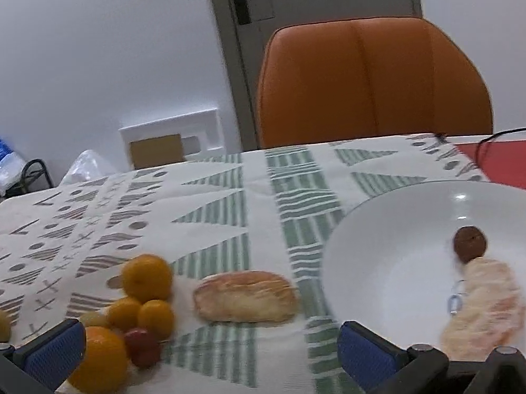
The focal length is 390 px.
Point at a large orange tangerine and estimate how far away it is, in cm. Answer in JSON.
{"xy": [99, 362], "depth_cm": 20.2}
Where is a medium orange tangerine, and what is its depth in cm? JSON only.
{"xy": [147, 276], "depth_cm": 26.6}
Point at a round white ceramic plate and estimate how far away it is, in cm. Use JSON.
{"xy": [383, 260], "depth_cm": 24.4}
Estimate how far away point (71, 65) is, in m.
1.62
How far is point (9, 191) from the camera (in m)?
1.78
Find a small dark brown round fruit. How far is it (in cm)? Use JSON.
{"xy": [470, 242], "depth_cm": 22.5}
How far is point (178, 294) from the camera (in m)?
0.28
